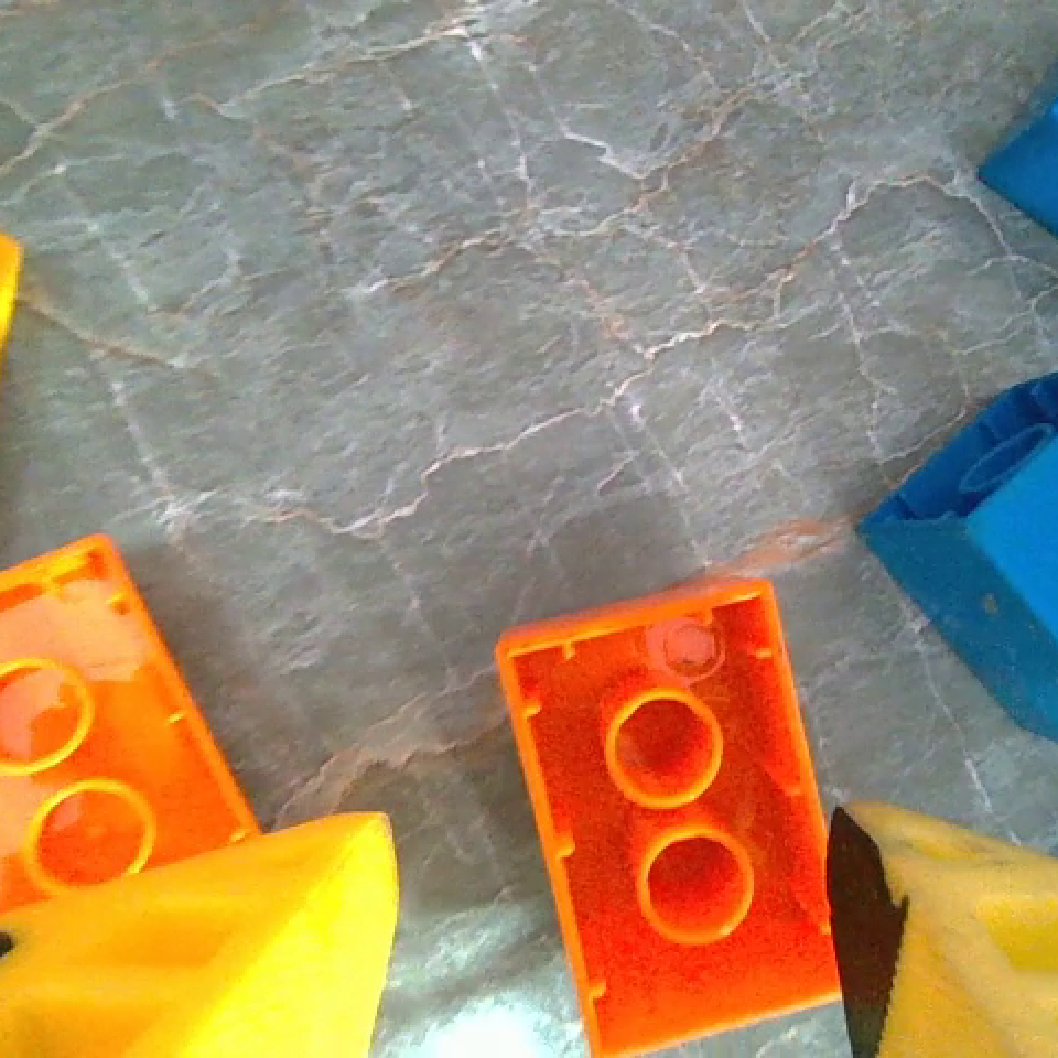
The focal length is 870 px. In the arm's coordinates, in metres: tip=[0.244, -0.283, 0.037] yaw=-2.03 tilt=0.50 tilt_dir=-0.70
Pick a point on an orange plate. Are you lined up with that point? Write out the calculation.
Orange plate: at (746, 942)
Going straight down, the gripper lands at: (589, 804)
Gap right in the picture ≈ 0.020 m
Gap up in the picture ≈ -0.017 m
Picture right, in the arm's axes = (cos(yaw), sin(yaw)) = (cos(-2.03), sin(-2.03)) = (-0.443, -0.896)
Picture up, in the arm's axes = (-sin(yaw), cos(yaw)) = (0.896, -0.443)
Move = gap right × picture right + gap up × picture up = 0.020 × (-0.443, -0.896) + (-0.017) × (0.896, -0.443) = (-0.024, -0.010) m
Target = tip + move = (0.244, -0.283) + (-0.024, -0.010) = (0.220, -0.293) m
Length of the move = √((-0.024)² + (-0.010)²) = 0.026 m
Lined up (within 0.02 m)? 0.026 ≥ 0.02, so no
